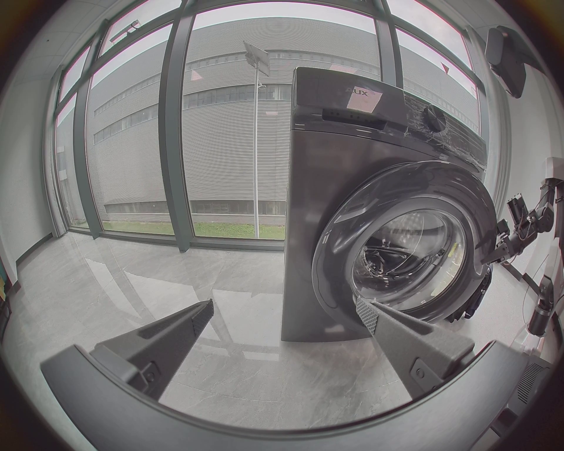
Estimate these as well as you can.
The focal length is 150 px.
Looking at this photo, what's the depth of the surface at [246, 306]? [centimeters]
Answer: 69.0 cm
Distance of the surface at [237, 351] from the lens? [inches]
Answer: 19.0 in
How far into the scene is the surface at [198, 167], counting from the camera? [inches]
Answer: 37.9 in
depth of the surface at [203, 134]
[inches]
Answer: 34.2 in
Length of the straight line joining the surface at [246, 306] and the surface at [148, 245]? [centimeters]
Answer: 114.5 cm
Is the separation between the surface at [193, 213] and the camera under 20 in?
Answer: no
